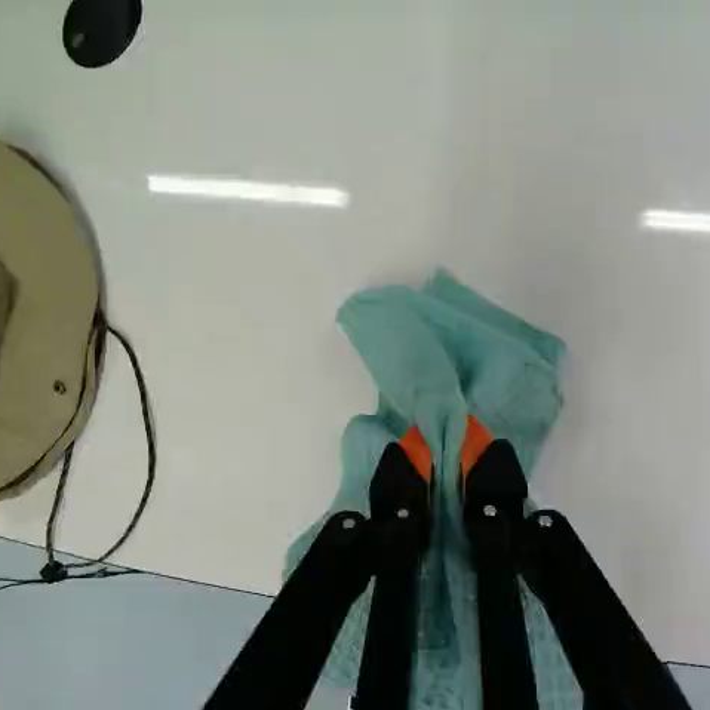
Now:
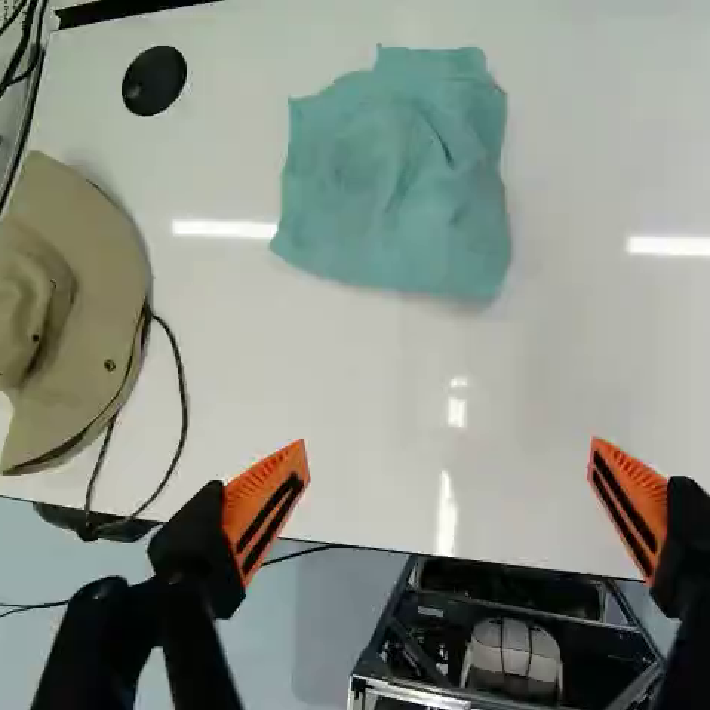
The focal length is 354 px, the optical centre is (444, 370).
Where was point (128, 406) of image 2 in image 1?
[86, 435]
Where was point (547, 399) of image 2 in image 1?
[594, 456]
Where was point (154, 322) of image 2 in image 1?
[110, 336]
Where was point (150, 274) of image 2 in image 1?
[102, 275]
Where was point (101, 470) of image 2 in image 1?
[61, 505]
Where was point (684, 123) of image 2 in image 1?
out of view
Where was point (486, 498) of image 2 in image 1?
hidden
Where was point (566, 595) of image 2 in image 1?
hidden
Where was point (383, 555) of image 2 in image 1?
hidden
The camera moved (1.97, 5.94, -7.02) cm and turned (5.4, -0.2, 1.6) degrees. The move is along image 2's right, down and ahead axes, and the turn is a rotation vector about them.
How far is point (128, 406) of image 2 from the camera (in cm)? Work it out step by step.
Match in image 1: (86, 435)
Lens distortion: too large to triangulate
Estimated depth: about 38.5 cm
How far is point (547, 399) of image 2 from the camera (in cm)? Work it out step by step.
Match in image 1: (594, 456)
Lens distortion: small
With the camera's turn undone = (594, 456) rotated by (-5.4, 0.2, -1.6) degrees = (602, 488)
Disparity in y = 488 - 399 = 89 px
Pixels from centre = 488 - 370 = 118 px
Depth = (focal length * move down - pixels from centre * move ahead) / disparity = (354 * 5.94 - 118 * (-7.02)) / 89 = (2102.76 - (-828.36)) / 89 = 2931.12 / 89 = 32.9 cm
